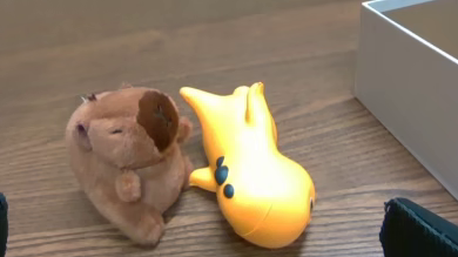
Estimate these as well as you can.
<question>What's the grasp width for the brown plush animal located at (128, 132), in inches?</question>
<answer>About 4.0in, judging by the image.</answer>
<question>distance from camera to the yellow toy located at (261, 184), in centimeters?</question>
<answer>It's roughly 23.6cm from the lens.</answer>
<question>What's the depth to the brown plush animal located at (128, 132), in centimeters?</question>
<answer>The camera is 24.6cm from the brown plush animal located at (128, 132).</answer>
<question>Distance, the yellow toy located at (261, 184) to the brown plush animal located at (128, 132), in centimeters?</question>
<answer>Best guess: 9.0cm.</answer>
